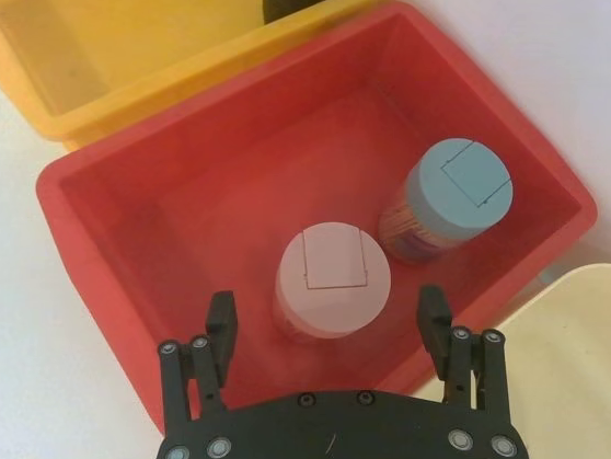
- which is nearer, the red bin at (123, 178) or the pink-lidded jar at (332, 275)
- It's the pink-lidded jar.
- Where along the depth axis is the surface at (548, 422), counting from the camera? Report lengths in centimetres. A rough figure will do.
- The camera is 26 centimetres from the surface at (548, 422).
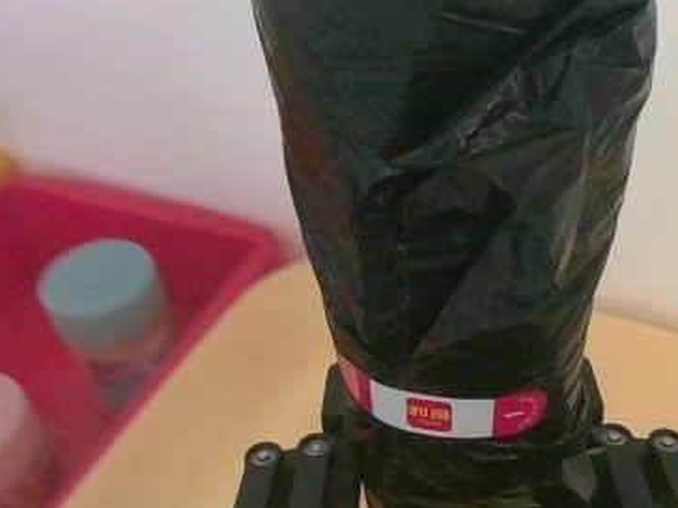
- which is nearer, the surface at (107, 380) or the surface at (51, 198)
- It's the surface at (107, 380).
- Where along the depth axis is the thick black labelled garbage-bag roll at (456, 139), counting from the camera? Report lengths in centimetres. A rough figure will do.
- The camera is 9 centimetres from the thick black labelled garbage-bag roll at (456, 139).
